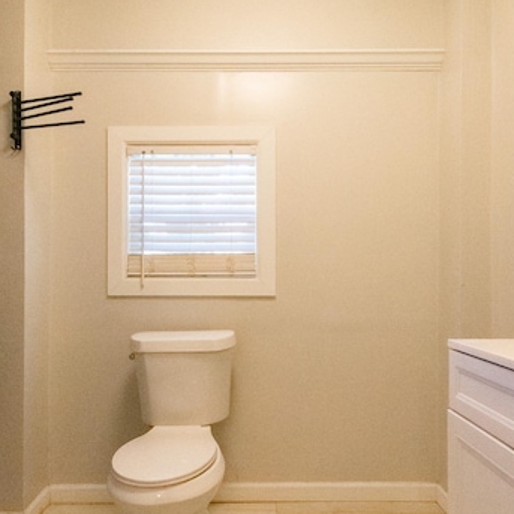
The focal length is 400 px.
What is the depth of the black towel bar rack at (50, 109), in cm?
167.4
